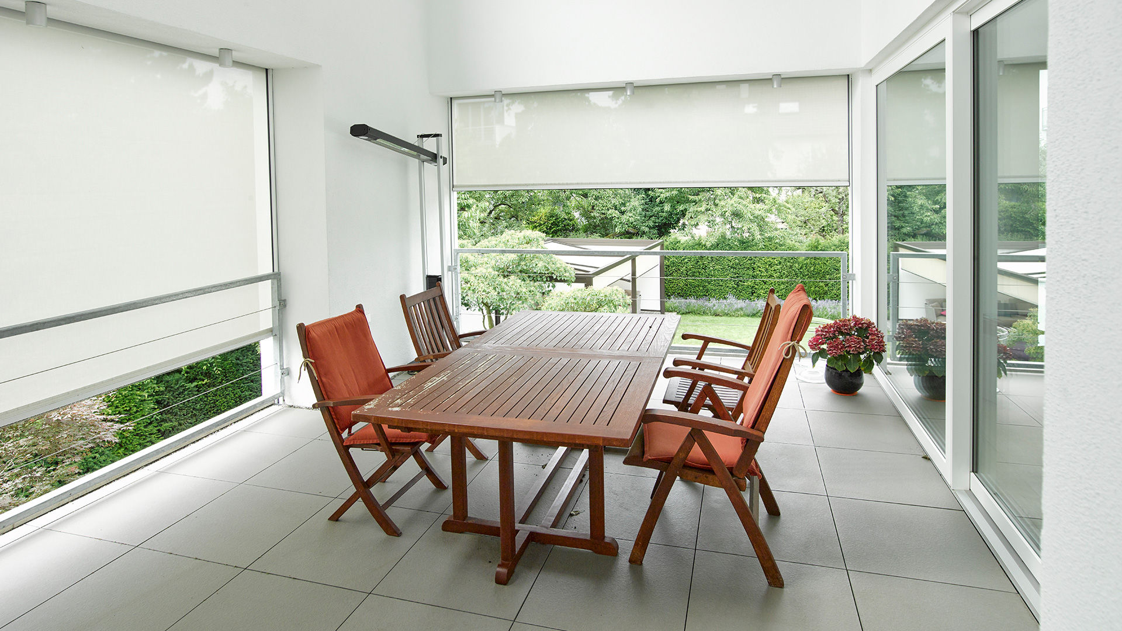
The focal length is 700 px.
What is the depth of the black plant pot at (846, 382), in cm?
495.7
